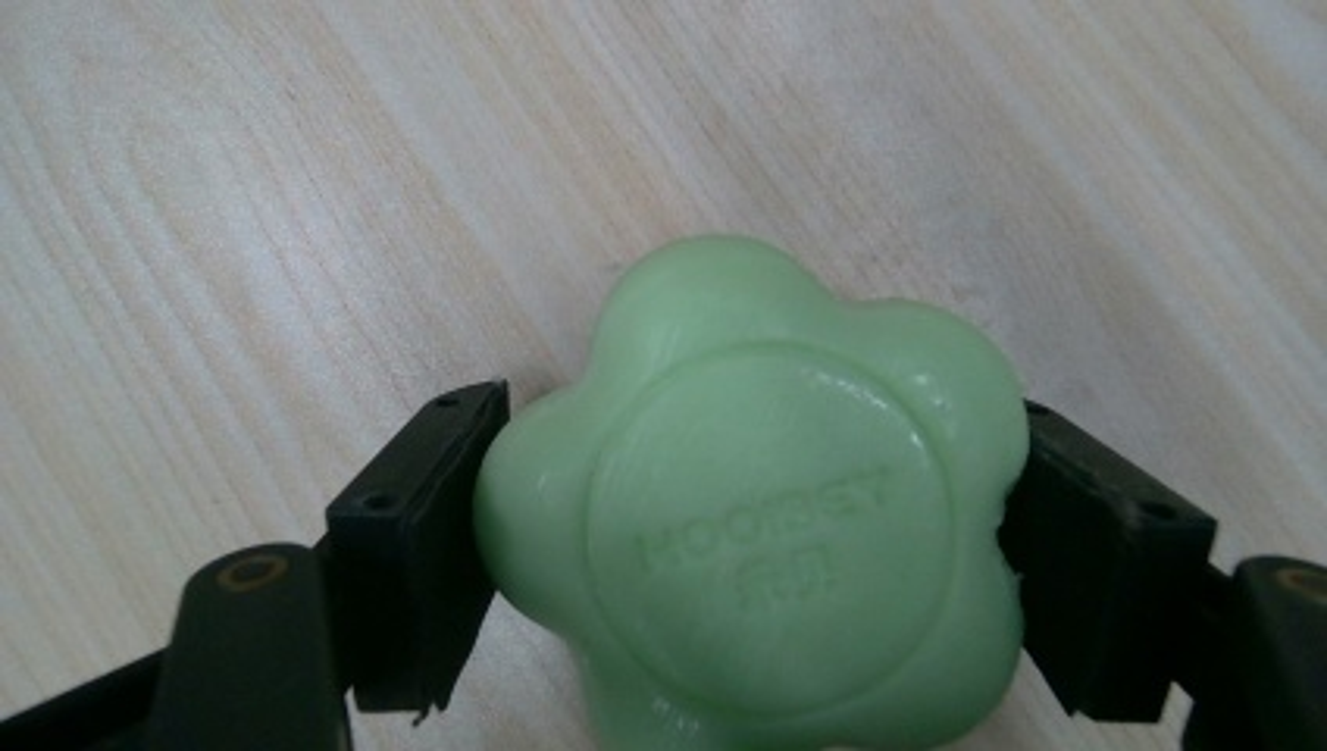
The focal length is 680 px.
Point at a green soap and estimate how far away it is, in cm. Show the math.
Pixel: (740, 499)
Edge pixels: (477, 494), (1003, 494)
Span in pixels = 1003 - 477 = 526 px
Real span ≈ 5.7 cm
Depth = focal length * real span / span in pixels = 680 * 5.7 / 526 = 7.4 cm
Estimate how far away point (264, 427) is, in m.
0.108
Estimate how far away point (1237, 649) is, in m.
0.059
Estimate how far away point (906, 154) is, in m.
0.107
